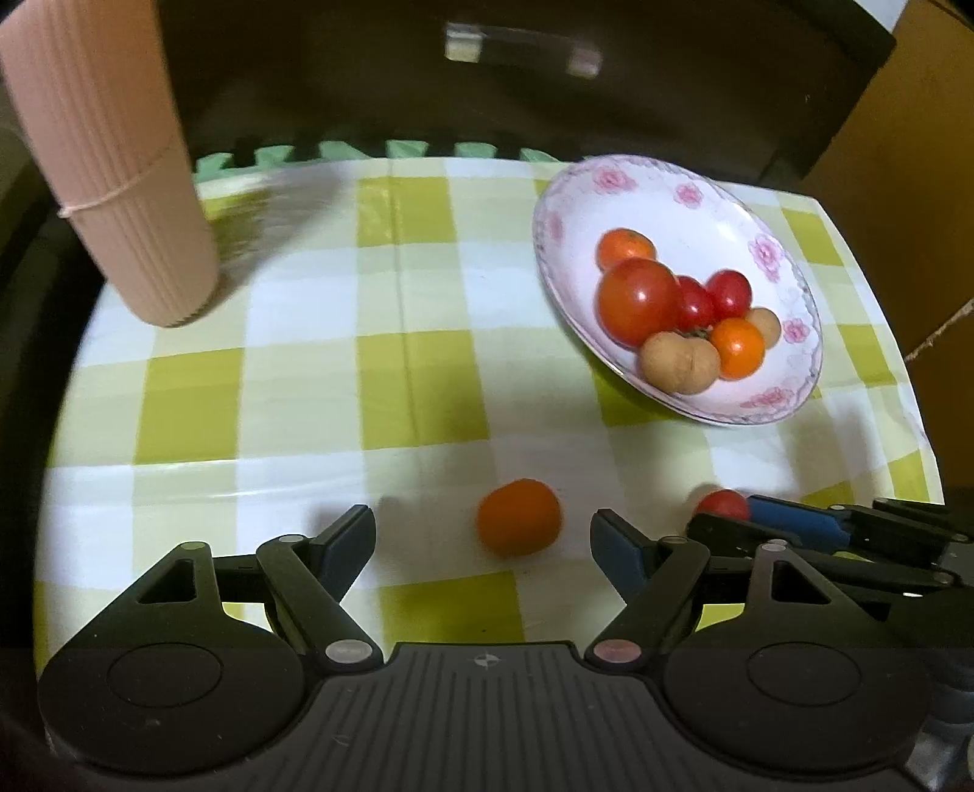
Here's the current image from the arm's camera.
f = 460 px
Operator: In terms of the image's left and right, which way does the orange fruit seen at x=519, y=516 go to reach the small red tomato seen at x=722, y=504? Answer in JSON.
Robot: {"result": "right"}
Operator: So the gripper opens to 6.4 centimetres. Is the orange fruit seen at x=519, y=516 narrow enough for it? Answer in JSON.
Robot: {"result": true}
